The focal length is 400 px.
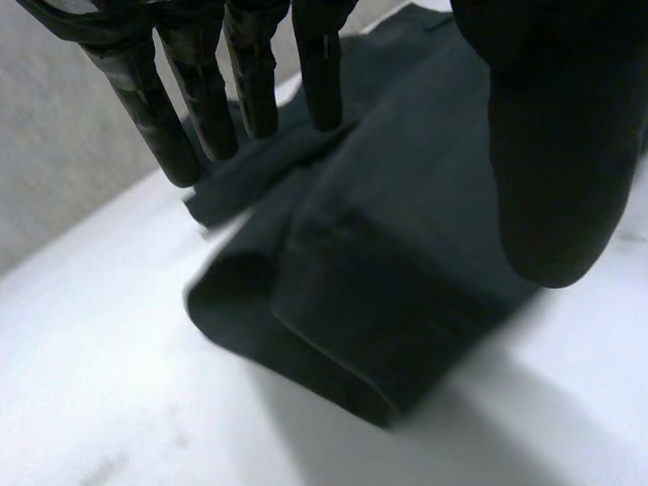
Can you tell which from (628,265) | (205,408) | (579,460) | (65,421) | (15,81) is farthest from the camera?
(15,81)

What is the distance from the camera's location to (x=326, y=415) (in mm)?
172

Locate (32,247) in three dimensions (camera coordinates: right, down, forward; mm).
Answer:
(-487, 2, 656)

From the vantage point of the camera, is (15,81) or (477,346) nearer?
(477,346)

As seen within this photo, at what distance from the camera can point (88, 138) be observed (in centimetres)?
64.2

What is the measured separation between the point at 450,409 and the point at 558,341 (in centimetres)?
5.0

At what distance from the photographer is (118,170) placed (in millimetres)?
678

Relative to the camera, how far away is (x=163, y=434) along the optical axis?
0.674ft

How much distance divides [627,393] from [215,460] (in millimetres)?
165

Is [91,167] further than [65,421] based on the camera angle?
Yes

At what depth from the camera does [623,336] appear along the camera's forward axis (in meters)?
0.14

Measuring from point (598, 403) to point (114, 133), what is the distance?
727 mm

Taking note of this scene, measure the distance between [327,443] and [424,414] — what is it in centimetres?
4.1

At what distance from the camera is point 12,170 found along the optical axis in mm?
610

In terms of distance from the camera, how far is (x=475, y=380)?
0.512 ft

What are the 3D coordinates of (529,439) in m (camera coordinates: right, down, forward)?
(0.069, 0.065, 0.133)

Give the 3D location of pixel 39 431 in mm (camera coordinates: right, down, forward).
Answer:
(-186, 121, 257)

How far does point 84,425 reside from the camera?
9.45 inches

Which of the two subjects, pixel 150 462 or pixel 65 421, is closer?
pixel 150 462

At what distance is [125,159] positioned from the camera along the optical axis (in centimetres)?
67.8

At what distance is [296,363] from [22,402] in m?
0.24

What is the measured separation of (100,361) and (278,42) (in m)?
0.65

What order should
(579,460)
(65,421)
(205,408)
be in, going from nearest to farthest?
(579,460), (205,408), (65,421)
